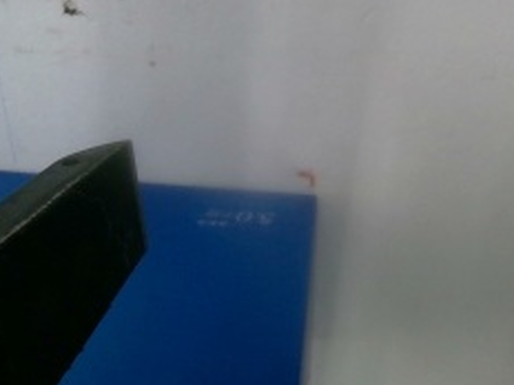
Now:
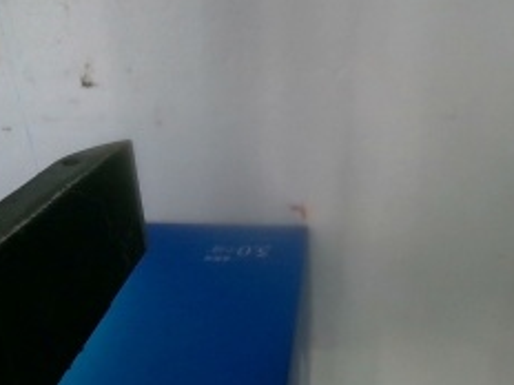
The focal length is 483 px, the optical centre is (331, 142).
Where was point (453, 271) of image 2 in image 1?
[474, 257]
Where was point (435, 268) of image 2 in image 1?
[454, 253]
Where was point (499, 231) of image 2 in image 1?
out of view
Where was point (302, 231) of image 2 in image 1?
[309, 200]
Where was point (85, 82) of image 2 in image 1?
[68, 9]
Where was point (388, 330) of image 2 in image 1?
[395, 321]
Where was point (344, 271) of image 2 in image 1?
[352, 250]
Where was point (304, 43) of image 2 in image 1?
out of view
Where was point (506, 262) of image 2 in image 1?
out of view
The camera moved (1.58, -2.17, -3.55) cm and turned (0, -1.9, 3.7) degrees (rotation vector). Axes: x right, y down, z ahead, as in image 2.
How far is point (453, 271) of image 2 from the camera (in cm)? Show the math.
Match in image 1: (474, 257)
Lens distortion: small
Without the rotation = (474, 257) rotated by (0, 1.9, -3.7) degrees = (499, 248)
Parallax in x = 499 − 453 = 46 px
Pixels from centre = 499 − 331 = 168 px
Depth = (focal length × move right − pixels from centre × move ahead) ÷ parallax = (483 × 1.58 − 168 × (-3.55)) ÷ 46 = (763.14 − (-596.4)) ÷ 46 = 1359.54 ÷ 46 = 29.6 cm
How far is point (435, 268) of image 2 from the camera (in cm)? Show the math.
Match in image 1: (454, 253)
Lens distortion: small
Without the rotation = (454, 253) rotated by (0, 1.9, -3.7) degrees = (478, 245)
Parallax in x = 478 − 435 = 43 px
Pixels from centre = 478 − 331 = 147 px
Depth = (focal length × move right − pixels from centre × move ahead) ÷ parallax = (483 × 1.58 − 147 × (-3.55)) ÷ 43 = (763.14 − (-521.85)) ÷ 43 = 1284.99 ÷ 43 = 29.9 cm
